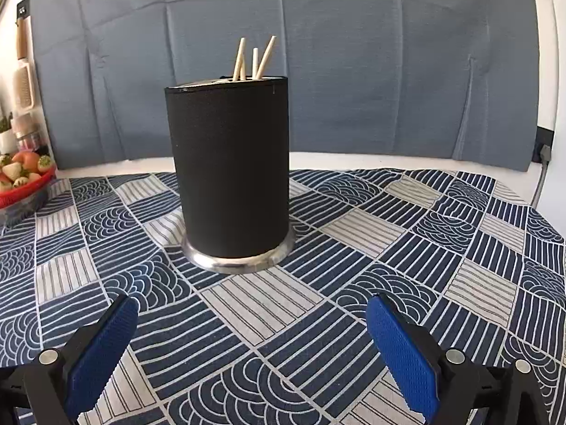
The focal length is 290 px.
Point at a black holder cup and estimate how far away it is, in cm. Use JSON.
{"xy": [229, 130], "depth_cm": 19.8}
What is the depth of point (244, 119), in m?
0.20
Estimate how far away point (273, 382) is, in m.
0.16
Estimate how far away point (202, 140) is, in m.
0.20
